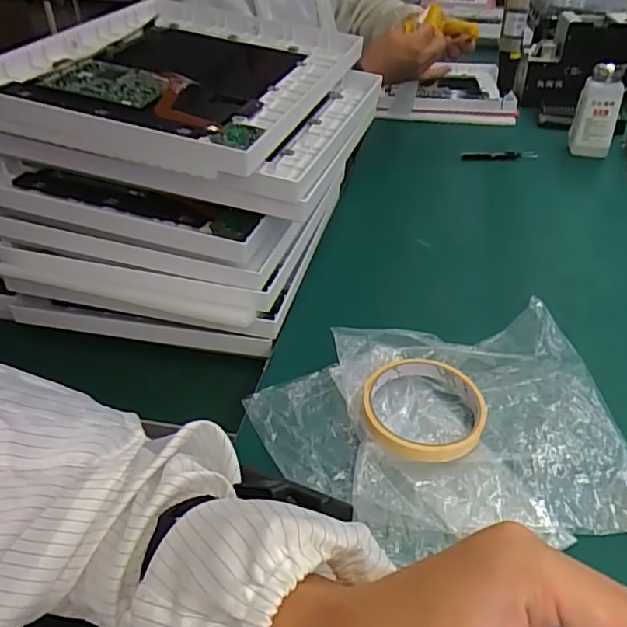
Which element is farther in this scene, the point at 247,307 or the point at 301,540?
the point at 247,307

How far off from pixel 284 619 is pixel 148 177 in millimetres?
346

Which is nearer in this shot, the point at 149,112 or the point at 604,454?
the point at 604,454

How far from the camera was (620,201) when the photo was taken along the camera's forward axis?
65.3 cm

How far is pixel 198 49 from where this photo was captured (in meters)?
0.60

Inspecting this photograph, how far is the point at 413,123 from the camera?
926 millimetres

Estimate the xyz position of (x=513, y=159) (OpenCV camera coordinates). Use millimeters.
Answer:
(293, -224, 780)

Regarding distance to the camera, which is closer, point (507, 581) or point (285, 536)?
point (507, 581)

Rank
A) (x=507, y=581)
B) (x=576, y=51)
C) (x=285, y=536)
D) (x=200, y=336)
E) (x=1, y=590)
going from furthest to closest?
(x=576, y=51), (x=200, y=336), (x=1, y=590), (x=285, y=536), (x=507, y=581)

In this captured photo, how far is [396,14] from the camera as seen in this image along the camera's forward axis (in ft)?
3.12

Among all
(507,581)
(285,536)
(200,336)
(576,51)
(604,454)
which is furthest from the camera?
(576,51)

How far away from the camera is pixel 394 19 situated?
94.7cm

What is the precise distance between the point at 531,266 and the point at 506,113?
13.71 inches

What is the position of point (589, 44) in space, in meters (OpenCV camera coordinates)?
(0.467, -0.455, 0.902)

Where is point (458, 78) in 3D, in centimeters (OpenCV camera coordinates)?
(29.5, -47.4, 109.1)

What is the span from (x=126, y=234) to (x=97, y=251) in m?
0.04

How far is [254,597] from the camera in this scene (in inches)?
7.61

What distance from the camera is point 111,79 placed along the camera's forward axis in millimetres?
466

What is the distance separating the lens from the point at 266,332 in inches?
18.50

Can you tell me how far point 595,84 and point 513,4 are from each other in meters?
0.18

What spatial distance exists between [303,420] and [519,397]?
16.3 centimetres

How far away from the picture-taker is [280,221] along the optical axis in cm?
44.6

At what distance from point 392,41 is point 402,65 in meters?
0.03
